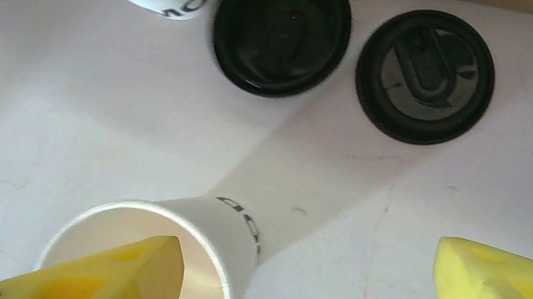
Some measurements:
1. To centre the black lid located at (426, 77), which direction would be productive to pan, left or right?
right
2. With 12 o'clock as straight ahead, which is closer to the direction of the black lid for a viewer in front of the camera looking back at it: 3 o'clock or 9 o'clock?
9 o'clock
